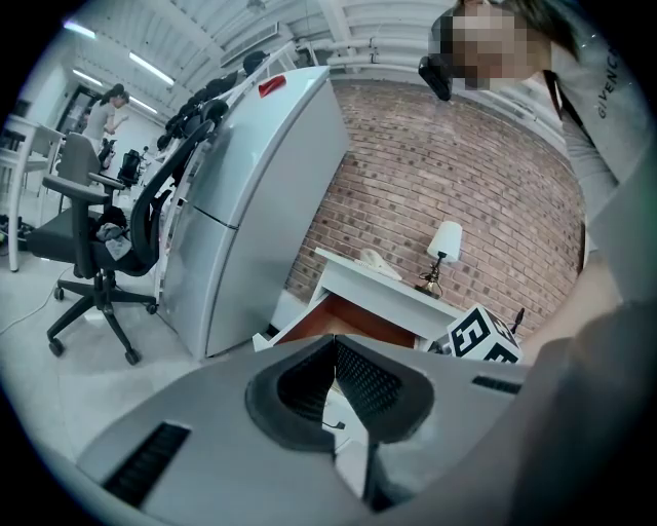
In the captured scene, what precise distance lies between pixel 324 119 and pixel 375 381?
0.932 m

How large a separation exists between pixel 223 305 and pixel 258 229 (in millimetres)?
365

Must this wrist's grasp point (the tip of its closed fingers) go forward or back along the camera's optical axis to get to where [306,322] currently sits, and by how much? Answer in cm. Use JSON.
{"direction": "forward", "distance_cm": 26.6}

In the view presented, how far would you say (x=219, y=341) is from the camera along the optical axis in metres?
0.619

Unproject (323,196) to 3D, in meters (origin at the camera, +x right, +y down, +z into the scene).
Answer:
(-0.044, -0.439, 1.026)

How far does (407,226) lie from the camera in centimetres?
84.5

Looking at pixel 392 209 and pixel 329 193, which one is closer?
pixel 392 209

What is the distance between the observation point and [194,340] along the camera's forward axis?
0.513m

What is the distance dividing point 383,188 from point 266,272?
2.819 feet

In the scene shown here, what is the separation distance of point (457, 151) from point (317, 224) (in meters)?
1.114

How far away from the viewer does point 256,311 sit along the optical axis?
2.712 feet

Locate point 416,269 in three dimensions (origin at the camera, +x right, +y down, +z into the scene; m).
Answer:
(0.488, 0.054, 0.813)

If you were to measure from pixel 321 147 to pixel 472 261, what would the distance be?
1051 millimetres

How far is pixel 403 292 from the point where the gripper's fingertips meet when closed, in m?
0.229

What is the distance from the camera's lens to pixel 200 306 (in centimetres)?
49.2

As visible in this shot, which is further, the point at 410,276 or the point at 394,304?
the point at 410,276

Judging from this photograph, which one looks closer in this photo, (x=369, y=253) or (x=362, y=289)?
(x=362, y=289)

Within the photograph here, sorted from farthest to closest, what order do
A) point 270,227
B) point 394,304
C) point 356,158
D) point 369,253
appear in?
point 356,158 → point 369,253 → point 270,227 → point 394,304

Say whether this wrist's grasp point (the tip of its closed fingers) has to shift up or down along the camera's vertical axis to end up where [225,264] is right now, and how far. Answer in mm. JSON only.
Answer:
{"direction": "up", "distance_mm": 36}

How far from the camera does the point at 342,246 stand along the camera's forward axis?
0.959 m

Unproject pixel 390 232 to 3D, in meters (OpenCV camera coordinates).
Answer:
(0.357, -0.162, 0.874)

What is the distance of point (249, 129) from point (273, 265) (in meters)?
0.653

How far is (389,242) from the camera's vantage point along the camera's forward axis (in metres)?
0.872

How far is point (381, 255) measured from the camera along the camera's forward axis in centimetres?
88.2

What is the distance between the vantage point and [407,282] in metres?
0.823

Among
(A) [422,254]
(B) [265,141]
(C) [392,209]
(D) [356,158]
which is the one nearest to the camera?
(B) [265,141]

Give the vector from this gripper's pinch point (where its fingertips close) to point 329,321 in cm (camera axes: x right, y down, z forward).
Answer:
(-1.2, 14.4, 37.1)
